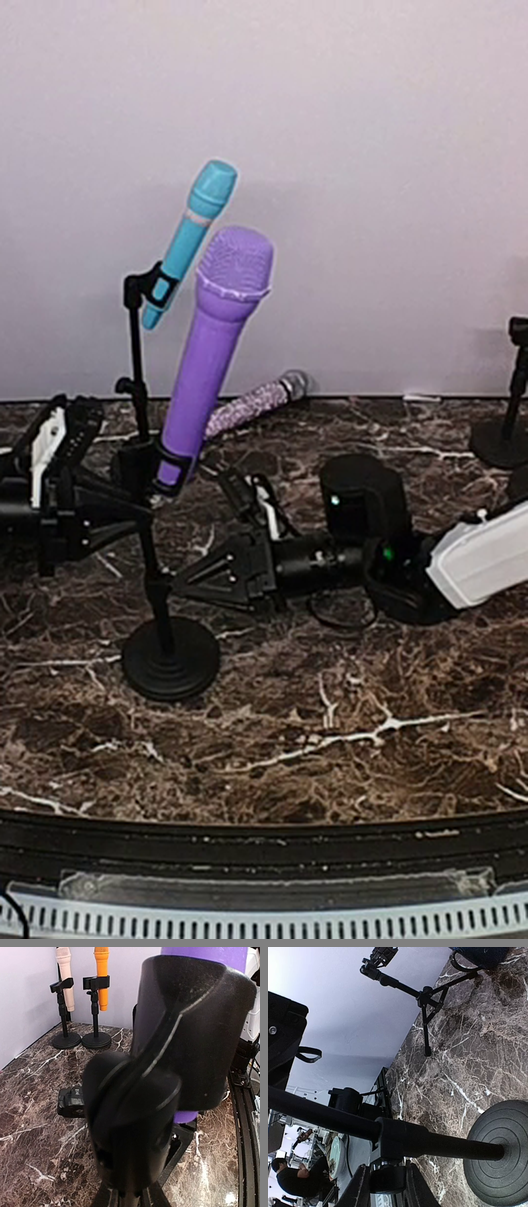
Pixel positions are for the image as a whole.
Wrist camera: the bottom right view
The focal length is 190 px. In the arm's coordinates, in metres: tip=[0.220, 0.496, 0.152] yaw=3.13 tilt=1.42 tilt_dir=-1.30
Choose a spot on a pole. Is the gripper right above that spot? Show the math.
Pole: at (316, 1112)
Going straight down, the gripper lands at: (503, 1176)
Gap right in the picture ≈ 0.008 m, ignoring height (the point only appears left of the landing spot because of the viewpoint)
Gap up in the picture ≈ 0.020 m
Picture right, in the arm's axes = (cos(yaw), sin(yaw)) = (cos(3.13), sin(3.13)) = (-1.000, 0.012)
Picture up, in the arm's axes = (-sin(yaw), cos(yaw)) = (-0.012, -1.000)
Move = gap right × picture right + gap up × picture up = 0.008 × (-1.000, 0.012) + 0.020 × (-0.012, -1.000) = (-0.008, -0.020) m
New position = tip + move = (0.220, 0.496) + (-0.008, -0.020) = (0.212, 0.476) m
Distance to move = √((-0.008)² + (-0.020)²) = 0.022 m
Lined up (within 0.02 m)? 0.022 ≥ 0.02, so no
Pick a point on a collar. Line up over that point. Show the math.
Collar: at (402, 1139)
Going straight down, the gripper lands at: (503, 1176)
Gap right in the picture ≈ 0.011 m, ignoring height (the point only appears left of the landing spot because of the viewpoint)
Gap up in the picture ≈ 0.017 m
Picture right, in the arm's axes = (cos(yaw), sin(yaw)) = (cos(3.13), sin(3.13)) = (-1.000, 0.012)
Picture up, in the arm's axes = (-sin(yaw), cos(yaw)) = (-0.012, -1.000)
Move = gap right × picture right + gap up × picture up = 0.011 × (-1.000, 0.012) + 0.017 × (-0.012, -1.000) = (-0.011, -0.017) m
New position = tip + move = (0.220, 0.496) + (-0.011, -0.017) = (0.209, 0.479) m
Distance to move = √((-0.011)² + (-0.017)²) = 0.02025 m
Lined up to begin with (within 0.02 m)? 0.02025 ≥ 0.02, so no
